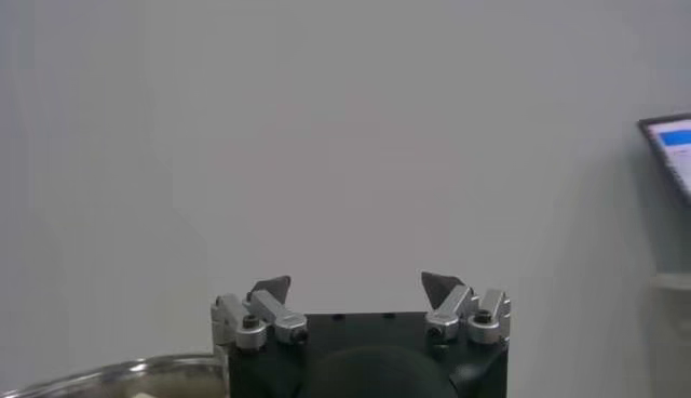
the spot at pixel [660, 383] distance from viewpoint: 55.0 cm.
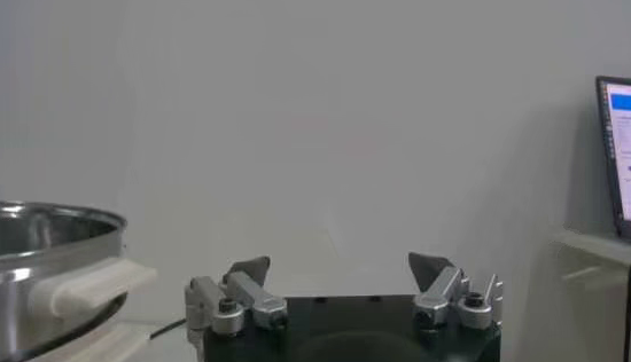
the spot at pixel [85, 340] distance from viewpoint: 30.0 cm.
